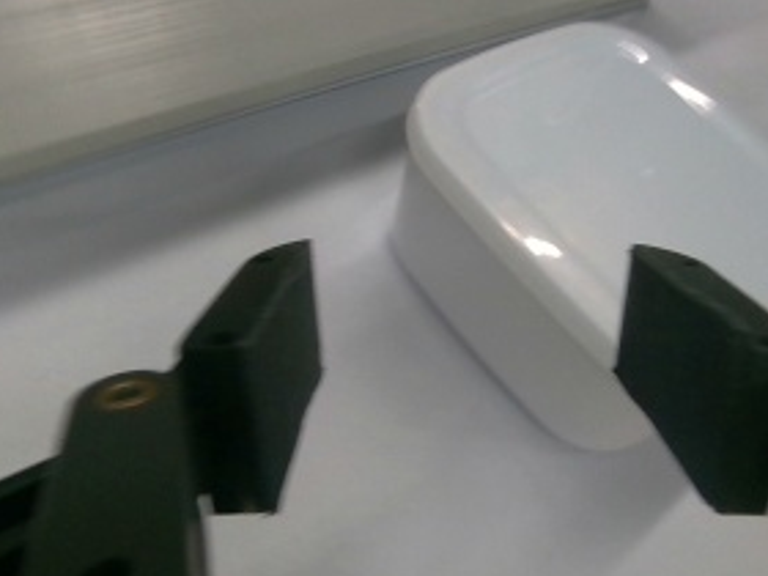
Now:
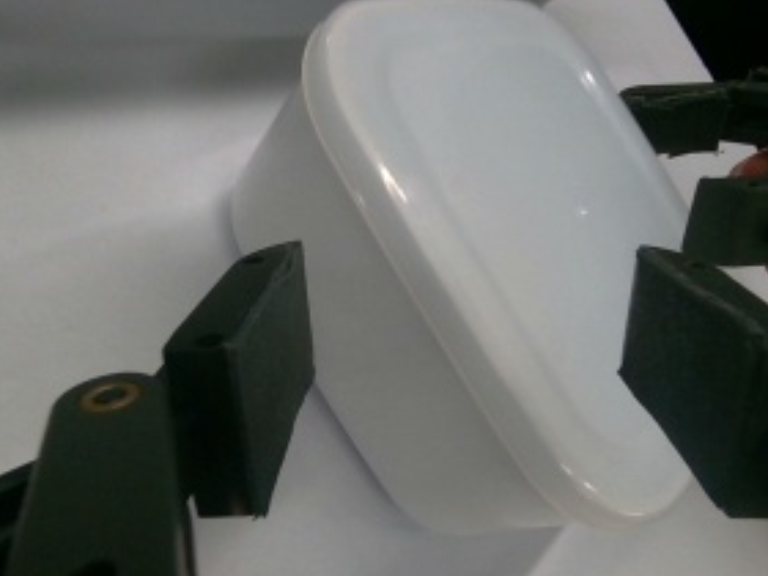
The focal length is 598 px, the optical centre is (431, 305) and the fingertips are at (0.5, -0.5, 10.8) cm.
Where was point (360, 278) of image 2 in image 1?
[482, 267]
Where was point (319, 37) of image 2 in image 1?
[414, 105]
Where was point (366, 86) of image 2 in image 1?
[451, 129]
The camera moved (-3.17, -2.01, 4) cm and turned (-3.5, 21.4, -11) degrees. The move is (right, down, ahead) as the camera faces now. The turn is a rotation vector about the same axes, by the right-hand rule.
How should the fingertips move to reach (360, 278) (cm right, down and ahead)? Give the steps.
Same point in image 1: (482, 267)
Lens distortion: small
Corrected for the turn = (482, 267) rotated by (3.5, -21.4, 11) degrees = (265, 217)
Disparity in x = 265 − 360 = -95 px
Pixels from centre = 265 − 431 = -166 px
Depth = (focal length × move right − pixels from centre × move ahead) / disparity = (598 × (-3.17) − (-166) × 4) / (-95) = (-1895.66 − (-664)) / (-95) = -1231.66 / (-95) = 13.0 cm
Right of the camera = (x − centre x) × depth / focal length = (360 − 431) × 13.0 / 598 = -1.5 cm
Down from the camera = (y − centre y) × depth / focal length = (278 − 305) × 13.0 / 598 = -0.6 cm
From the fingertips = (right, down, depth) − fingertips = (-1.5, -0.6, 13.0) − (0.5, -0.5, 10.8) = (-2.0, -0.1, 2.2) cm
Between the fingers? no
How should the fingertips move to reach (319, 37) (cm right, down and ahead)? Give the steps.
Same point in image 1: (414, 105)
Lens distortion: small
Corrected for the turn = (414, 105) rotated by (3.5, -21.4, 11) degrees = (223, 24)
Disparity in x = 223 − 319 = -96 px
Pixels from centre = 223 − 431 = -208 px
Depth = (focal length × move right − pixels from centre × move ahead) / disparity = (598 × (-3.17) − (-208) × 4) / (-96) = (-1895.66 − (-832)) / (-96) = -1063.66 / (-96) = 11.1 cm
Right of the camera = (x − centre x) × depth / focal length = (319 − 431) × 11.1 / 598 = -2.1 cm
Down from the camera = (y − centre y) × depth / focal length = (37 − 305) × 11.1 / 598 = -5.0 cm
From the fingertips = (right, down, depth) − fingertips = (-2.1, -5.0, 11.1) − (0.5, -0.5, 10.8) = (-2.6, -4.5, 0.3) cm
Between the fingers? no
